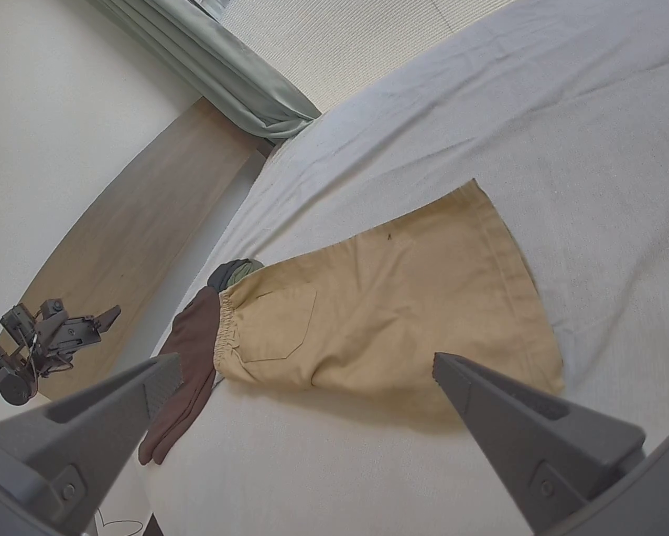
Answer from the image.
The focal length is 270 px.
The point at (448, 252) and the point at (412, 11): which one is nearer to the camera?
=> The point at (448, 252)
Distance of the point at (500, 122) from the lens in cm?
=> Around 35.2 cm
please estimate depth for the point at (78, 296)
In cm, please.
=> Around 69.4 cm
Which of the point at (198, 412) and the point at (163, 347) is the camera farther from?
=> The point at (163, 347)
Work out how far the point at (162, 12) is from the camera's viewpoint. In cm, please.
=> Around 71.5 cm
